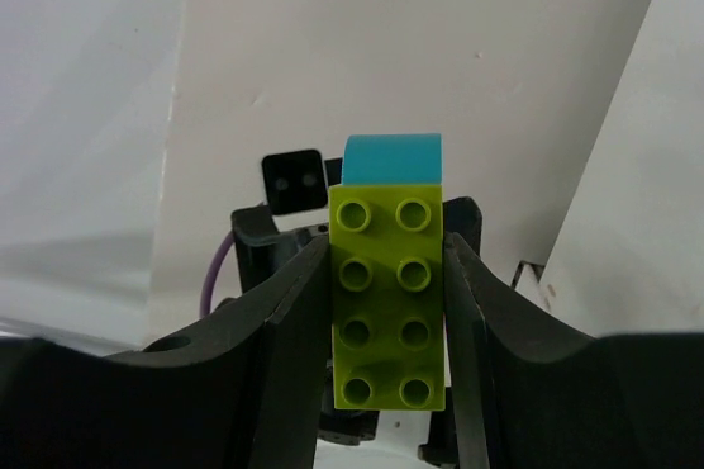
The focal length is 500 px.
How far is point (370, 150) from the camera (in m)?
0.16
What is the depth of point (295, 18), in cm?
64.2
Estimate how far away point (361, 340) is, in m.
0.14
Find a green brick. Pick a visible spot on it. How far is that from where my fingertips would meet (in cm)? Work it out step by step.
Where the fingertips would meet: at (389, 243), depth ≈ 14.9 cm
Green brick: at (386, 307), depth ≈ 13.6 cm
Forward = object depth - fingertip depth = 13.6 - 14.9 = -1.3 cm
Right of the fingertips ≈ 0.0 cm
Down from the fingertips ≈ 1.6 cm
Straight-line distance = sqrt(forward^2 + right^2 + down^2) = sqrt((-1.3)^2 + 0.0^2 + 1.6^2) = 2.1 cm
